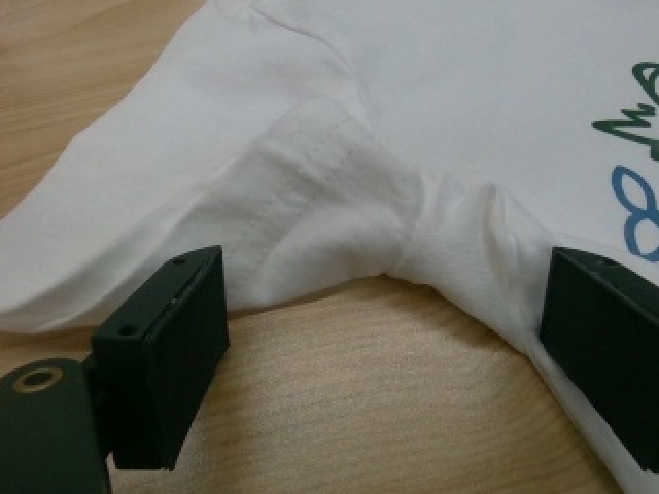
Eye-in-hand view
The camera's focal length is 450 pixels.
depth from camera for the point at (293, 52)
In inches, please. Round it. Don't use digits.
six inches

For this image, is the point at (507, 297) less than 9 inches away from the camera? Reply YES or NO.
YES

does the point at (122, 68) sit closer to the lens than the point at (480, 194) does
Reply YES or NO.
NO

